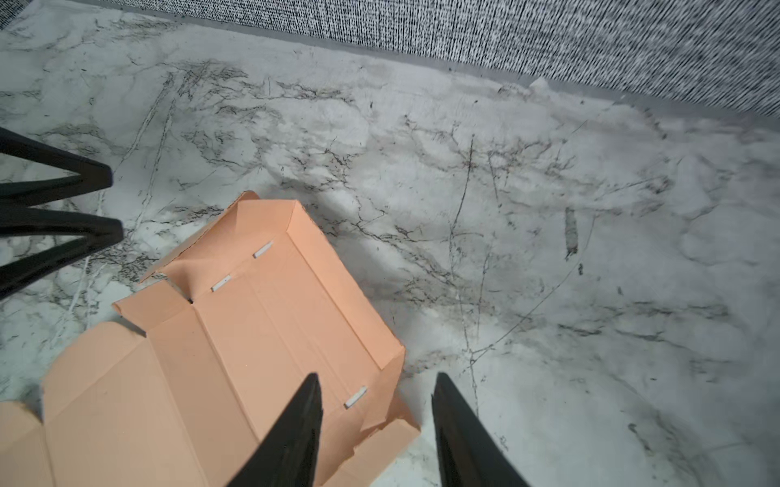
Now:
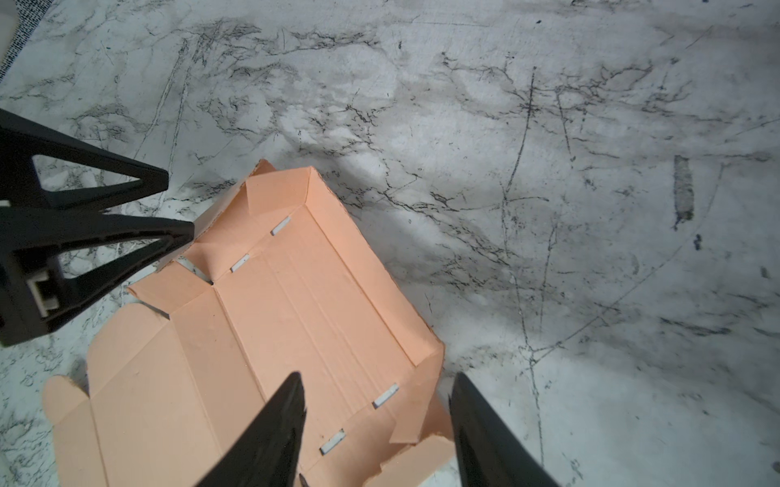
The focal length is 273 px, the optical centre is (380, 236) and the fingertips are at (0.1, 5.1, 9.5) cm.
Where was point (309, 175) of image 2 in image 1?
[293, 206]
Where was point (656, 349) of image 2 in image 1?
[555, 347]
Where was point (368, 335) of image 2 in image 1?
[341, 345]
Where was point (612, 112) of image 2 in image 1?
[526, 173]
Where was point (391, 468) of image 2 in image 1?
[362, 451]
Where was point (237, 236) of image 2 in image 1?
[220, 257]
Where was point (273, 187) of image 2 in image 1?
[258, 214]
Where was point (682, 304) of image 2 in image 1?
[571, 313]
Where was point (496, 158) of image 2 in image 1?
[445, 201]
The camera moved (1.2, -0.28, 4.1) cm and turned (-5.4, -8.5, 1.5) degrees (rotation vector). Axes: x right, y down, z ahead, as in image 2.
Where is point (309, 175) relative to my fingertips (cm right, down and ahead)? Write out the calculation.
In image 1: (293, 206)
Lens distortion: small
Without the rotation = (293, 206) rotated by (5.4, 8.5, -1.5) degrees = (334, 183)
Disparity in x = 334 − 309 = 25 px
Pixels from centre = 334 − 380 = -46 px
Depth = (focal length × move right − pixels from centre × move ahead) ÷ disparity = (273 × 1.2 − (-46) × 4.1) ÷ 25 = (327.6 − (-188.6)) ÷ 25 = 516.2 ÷ 25 = 20.6 cm
Right of the camera ≈ -5.3 cm
Down from the camera ≈ -4.3 cm
Offset = (right, down, depth) − fingertips = (-5.3, -4.3, 20.6) − (0.1, 5.1, 9.5) = (-5.4, -9.4, 11.1) cm
Is that point where the fingertips would close? no
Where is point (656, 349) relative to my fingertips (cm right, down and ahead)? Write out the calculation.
In image 1: (555, 347)
Lens distortion: small
Without the rotation = (555, 347) rotated by (5.4, 8.5, -1.5) degrees = (614, 323)
Disparity in x = 614 − 656 = -42 px
Pixels from centre = 614 − 380 = 234 px
Depth = (focal length × move right − pixels from centre × move ahead) ÷ disparity = (273 × 1.2 − 234 × 4.1) ÷ (-42) = (327.6 − 959.4) ÷ (-42) = -631.8 ÷ (-42) = 15.0 cm
Right of the camera ≈ 15.2 cm
Down from the camera ≈ 5.8 cm
Offset = (right, down, depth) − fingertips = (15.2, 5.8, 15.0) − (0.1, 5.1, 9.5) = (15.1, 0.7, 5.5) cm
Is that point where the fingertips would close? no
